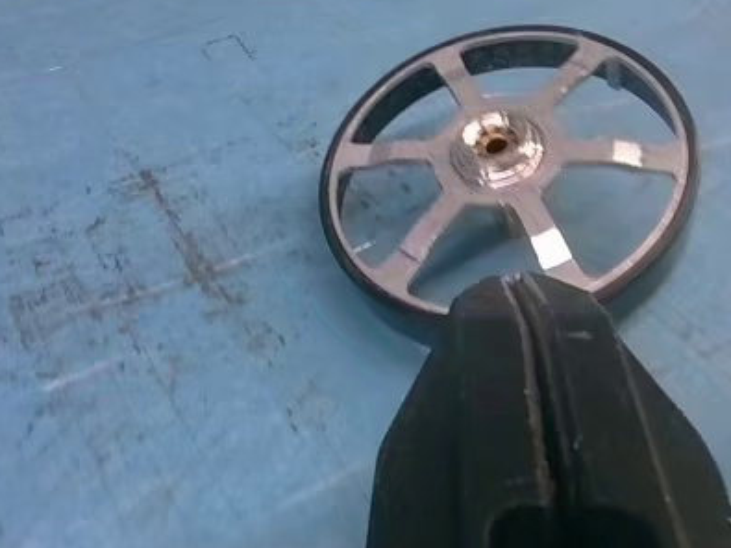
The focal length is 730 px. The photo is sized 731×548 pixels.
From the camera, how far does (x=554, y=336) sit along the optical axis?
0.077 meters

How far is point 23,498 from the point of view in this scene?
14.4 cm

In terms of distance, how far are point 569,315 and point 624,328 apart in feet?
0.284

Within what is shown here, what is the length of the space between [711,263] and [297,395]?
0.343 ft

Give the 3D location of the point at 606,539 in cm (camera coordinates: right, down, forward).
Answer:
(2.0, 2.2, 6.0)

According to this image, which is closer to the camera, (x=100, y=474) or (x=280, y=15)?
(x=100, y=474)

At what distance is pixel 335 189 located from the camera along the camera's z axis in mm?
171

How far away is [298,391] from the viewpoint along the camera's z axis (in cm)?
15.4

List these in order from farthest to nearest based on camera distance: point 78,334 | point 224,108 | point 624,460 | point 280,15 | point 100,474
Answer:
point 280,15
point 224,108
point 78,334
point 100,474
point 624,460

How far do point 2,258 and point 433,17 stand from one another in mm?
160

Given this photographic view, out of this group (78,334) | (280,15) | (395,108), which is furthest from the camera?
(280,15)

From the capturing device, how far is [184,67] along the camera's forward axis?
23.6 centimetres

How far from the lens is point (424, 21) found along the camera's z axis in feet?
0.834

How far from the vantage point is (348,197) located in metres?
0.191

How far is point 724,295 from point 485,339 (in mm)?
115

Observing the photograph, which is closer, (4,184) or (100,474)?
(100,474)

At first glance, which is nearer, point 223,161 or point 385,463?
point 385,463

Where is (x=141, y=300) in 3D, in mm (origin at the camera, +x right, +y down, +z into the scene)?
(-51, 6, 172)

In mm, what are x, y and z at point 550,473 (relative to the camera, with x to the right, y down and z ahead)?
(16, 18, 64)

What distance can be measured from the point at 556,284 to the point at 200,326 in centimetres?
9.8

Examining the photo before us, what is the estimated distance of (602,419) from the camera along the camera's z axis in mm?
66

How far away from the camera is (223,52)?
0.790 ft

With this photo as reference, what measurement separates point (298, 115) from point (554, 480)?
17.1 cm
